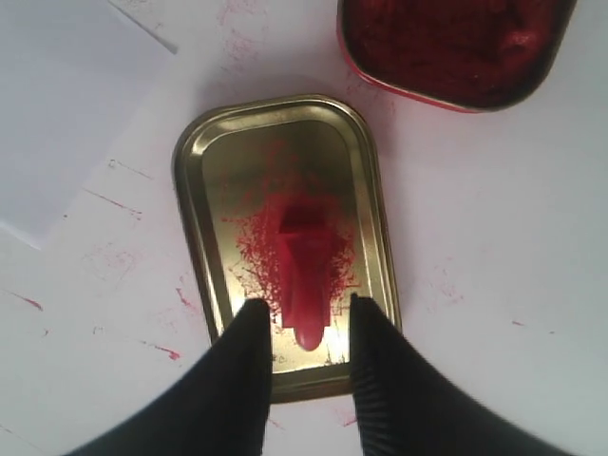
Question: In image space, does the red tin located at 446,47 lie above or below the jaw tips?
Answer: Above.

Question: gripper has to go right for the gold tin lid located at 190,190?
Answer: No.

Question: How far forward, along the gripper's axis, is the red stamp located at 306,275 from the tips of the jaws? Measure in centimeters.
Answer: 6 centimeters.

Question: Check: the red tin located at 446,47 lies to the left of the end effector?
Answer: No.

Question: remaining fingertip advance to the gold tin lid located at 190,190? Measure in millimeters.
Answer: 89 millimeters.

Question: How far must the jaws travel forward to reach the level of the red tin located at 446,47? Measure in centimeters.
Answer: 9 centimeters.

